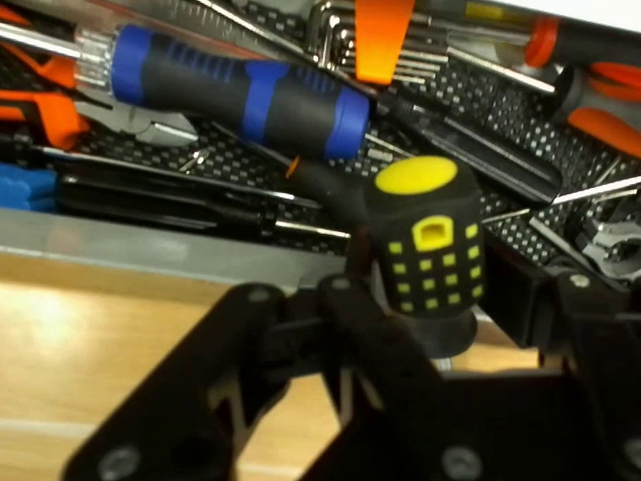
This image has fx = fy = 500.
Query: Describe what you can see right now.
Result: My black gripper is at a stubby black and yellow screwdriver handle, above a drawer full of screwdrivers, hex keys and other hand tools, with a light wooden surface below.
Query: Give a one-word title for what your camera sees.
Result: Tools
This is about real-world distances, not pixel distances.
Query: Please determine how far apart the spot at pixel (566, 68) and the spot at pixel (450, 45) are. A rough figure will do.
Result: about 6 cm
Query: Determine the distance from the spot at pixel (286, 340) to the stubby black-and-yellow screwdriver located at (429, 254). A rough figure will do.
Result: about 5 cm
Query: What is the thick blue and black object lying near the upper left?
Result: It's a screwdriver with a chunky blue and black handle.
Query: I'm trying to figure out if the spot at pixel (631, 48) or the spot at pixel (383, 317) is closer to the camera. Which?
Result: the spot at pixel (383, 317)
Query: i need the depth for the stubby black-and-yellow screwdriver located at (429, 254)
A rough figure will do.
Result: about 14 cm
